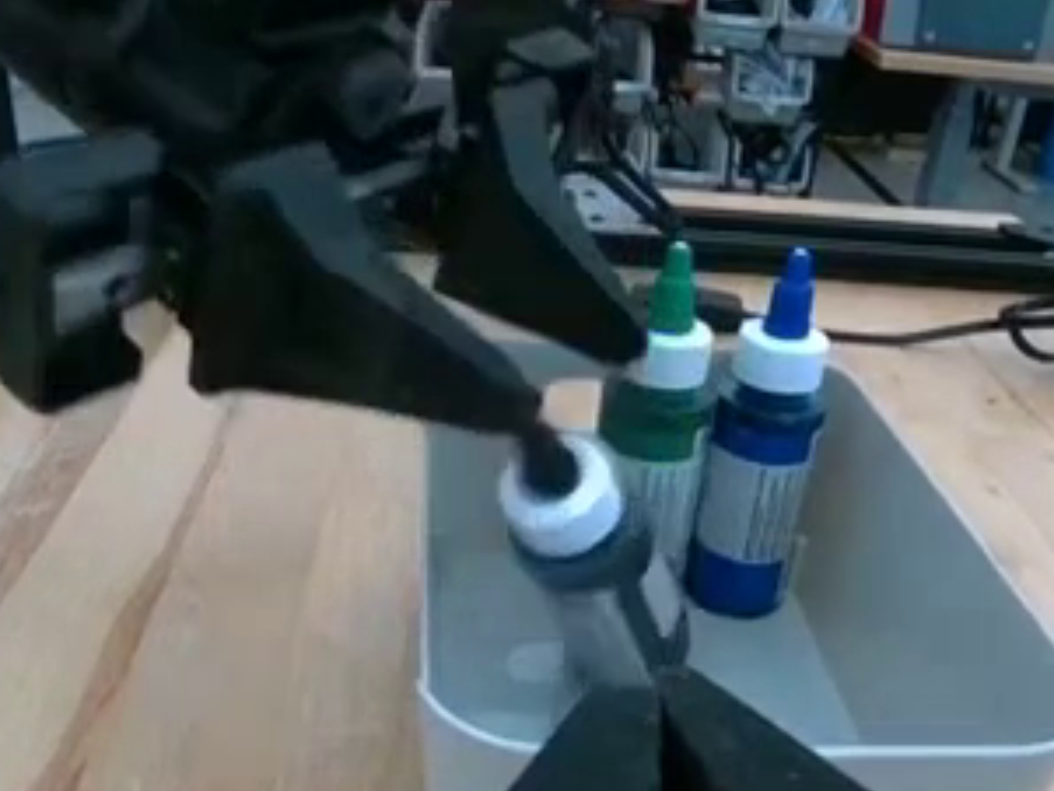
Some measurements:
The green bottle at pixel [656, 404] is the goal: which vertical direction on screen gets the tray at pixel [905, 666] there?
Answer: up
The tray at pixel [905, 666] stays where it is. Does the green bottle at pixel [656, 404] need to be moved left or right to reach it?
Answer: right
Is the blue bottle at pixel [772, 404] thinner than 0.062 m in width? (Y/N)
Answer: Y
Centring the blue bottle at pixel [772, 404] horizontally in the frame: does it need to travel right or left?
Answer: left
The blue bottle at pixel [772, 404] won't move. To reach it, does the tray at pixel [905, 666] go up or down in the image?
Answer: up
